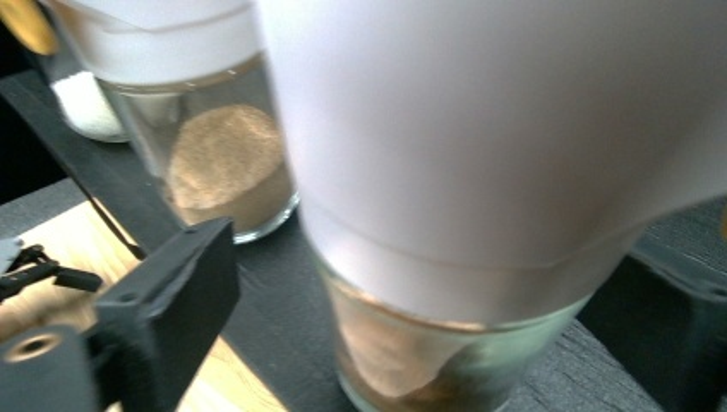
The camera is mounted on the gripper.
I'd like the distance from the camera to the spot at column 621, row 325. No need to be exact. Tell me briefly. Maybe 8 cm.
Where along the depth axis is the spot at column 686, row 330, counting from the camera? No need to be exact. Tell me briefly. Roughly 6 cm from the viewpoint.
In the actual world, the spot at column 96, row 169 is how far from the spot at column 124, row 213? No need to be exact. Answer in a sentence. It comes to 5 cm.
